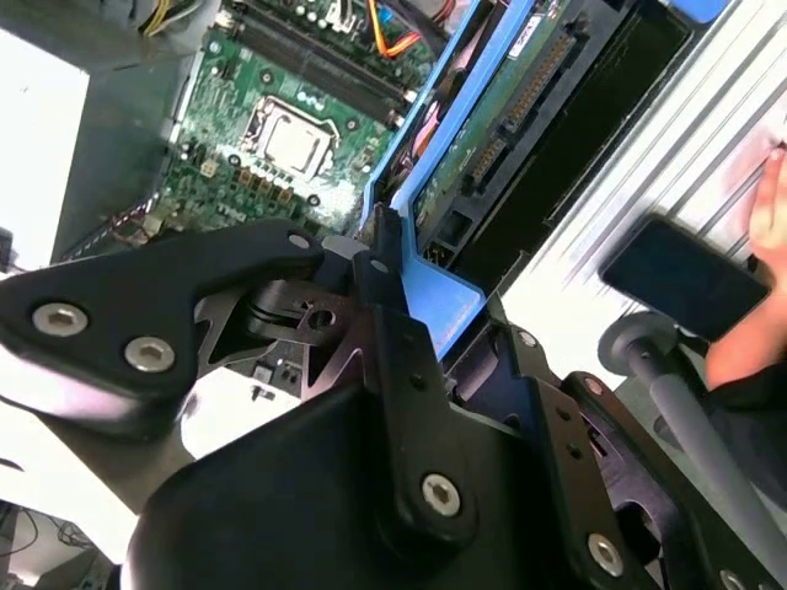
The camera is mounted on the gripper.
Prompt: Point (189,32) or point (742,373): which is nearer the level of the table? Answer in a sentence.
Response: It's point (742,373).

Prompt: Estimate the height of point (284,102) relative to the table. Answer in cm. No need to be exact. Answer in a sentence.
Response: Its height is 4cm.

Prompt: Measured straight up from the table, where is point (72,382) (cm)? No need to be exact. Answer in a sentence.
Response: Its height is 40cm.

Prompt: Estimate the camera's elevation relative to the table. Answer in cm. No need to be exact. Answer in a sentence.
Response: The camera is at 45cm.

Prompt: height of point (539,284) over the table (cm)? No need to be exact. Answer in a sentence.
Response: It's 0cm up.

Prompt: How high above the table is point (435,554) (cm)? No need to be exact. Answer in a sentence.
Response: Its height is 41cm.

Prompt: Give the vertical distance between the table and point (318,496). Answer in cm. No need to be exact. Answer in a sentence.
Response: It's 40cm up.

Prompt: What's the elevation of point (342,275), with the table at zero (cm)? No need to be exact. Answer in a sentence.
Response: Its height is 34cm.

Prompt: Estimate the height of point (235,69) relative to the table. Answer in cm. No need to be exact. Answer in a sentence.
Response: It's 4cm up.

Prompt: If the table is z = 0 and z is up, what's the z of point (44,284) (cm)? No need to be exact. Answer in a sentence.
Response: It's 39cm up.

